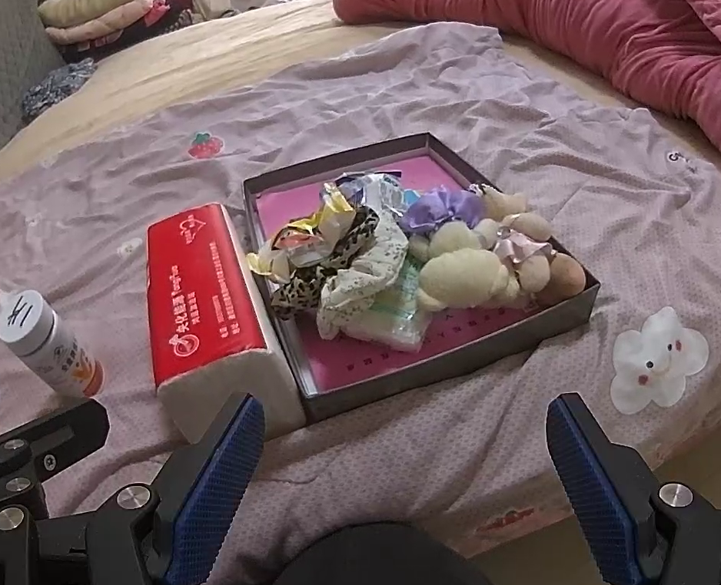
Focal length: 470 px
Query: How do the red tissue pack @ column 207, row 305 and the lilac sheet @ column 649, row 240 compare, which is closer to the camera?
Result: the red tissue pack
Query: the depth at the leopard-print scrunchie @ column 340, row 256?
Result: 32.2 centimeters
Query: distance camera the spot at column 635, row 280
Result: 35.5 centimeters
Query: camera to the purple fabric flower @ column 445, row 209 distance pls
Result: 33.4 centimeters
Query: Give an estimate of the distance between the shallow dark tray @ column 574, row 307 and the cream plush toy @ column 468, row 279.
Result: 8.8 centimeters
